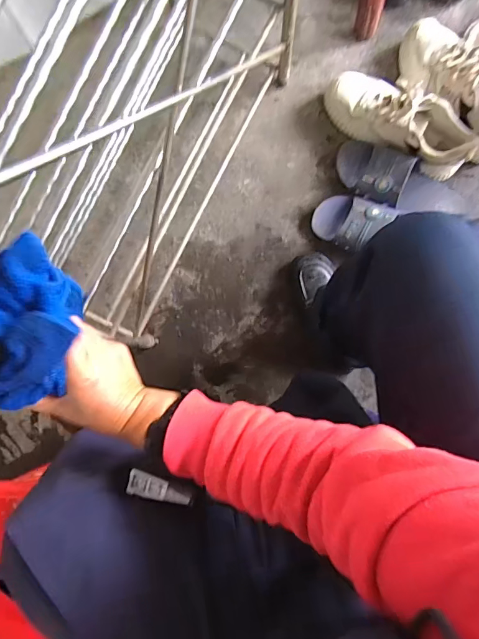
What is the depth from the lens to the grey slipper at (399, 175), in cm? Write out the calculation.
Edges: (335, 157), (465, 206)
Real size across the view ≈ 26.2 cm
Size in pixels = √((465 - 335)² + (206 - 157)²) = 139 px
Focal length ≈ 410 px
Distance from the camera = focal length · real size / size in pixels = 410 · 26.2 / 139 = 77.3 cm
